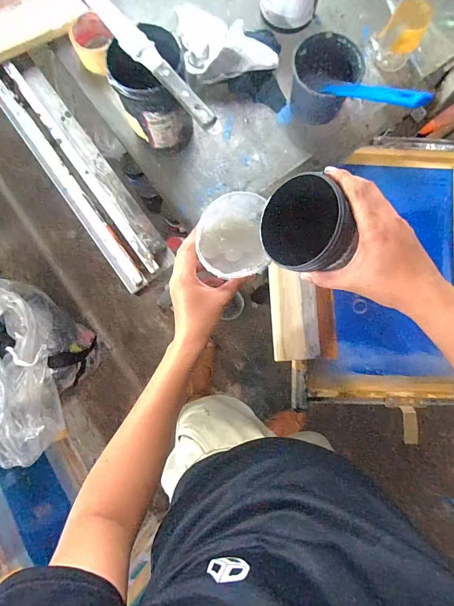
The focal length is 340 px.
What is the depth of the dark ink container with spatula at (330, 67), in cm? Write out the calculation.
Edges: (326, 31), (326, 124)
Physical size ≈ 15.8 cm
Size in pixels = 124 - 31 = 93 px
Distance = focal length × physical size / size in pixels = 340 × 15.8 / 93 = 57.8 cm
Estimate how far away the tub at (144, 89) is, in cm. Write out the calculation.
Edges: (139, 23), (157, 150)
Physical size ≈ 20.0 cm
Size in pixels = √((157 - 139)² + (150 - 23)²) = 128 px
Distance = focal length × physical size / size in pixels = 340 × 20.0 / 128 = 53.1 cm
